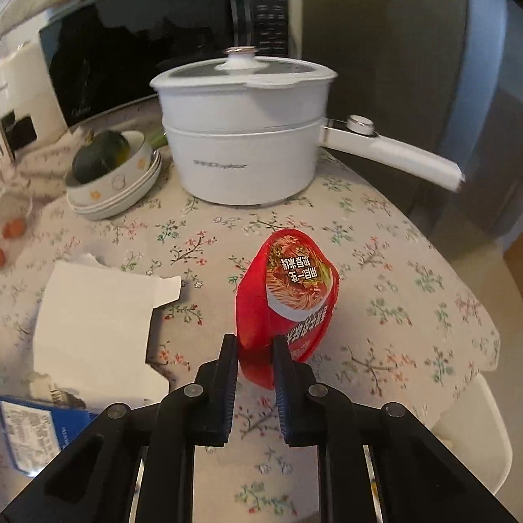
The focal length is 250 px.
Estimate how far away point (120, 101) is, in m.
0.323
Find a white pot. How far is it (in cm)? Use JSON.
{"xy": [246, 153], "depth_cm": 25.0}
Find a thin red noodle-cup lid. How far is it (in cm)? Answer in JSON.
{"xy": [291, 293], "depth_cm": 12.5}
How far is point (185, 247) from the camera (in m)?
0.294
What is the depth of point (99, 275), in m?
0.225
